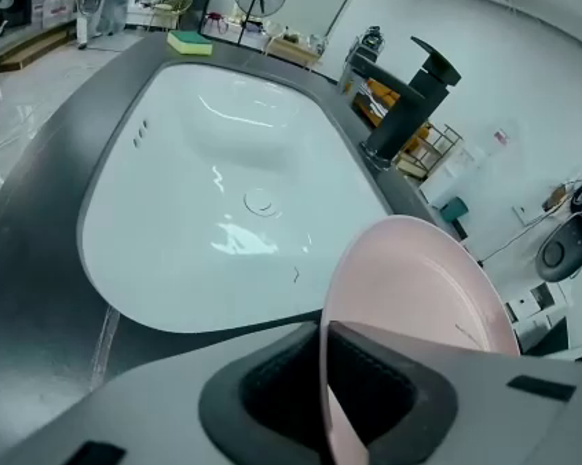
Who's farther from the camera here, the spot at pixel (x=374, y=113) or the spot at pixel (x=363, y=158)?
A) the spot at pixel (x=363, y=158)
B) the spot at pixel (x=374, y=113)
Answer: B
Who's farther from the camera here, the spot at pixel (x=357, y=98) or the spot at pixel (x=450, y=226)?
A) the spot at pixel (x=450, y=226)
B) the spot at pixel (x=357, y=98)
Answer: B
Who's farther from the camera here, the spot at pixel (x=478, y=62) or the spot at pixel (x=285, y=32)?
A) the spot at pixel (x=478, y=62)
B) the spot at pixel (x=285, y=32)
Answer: B
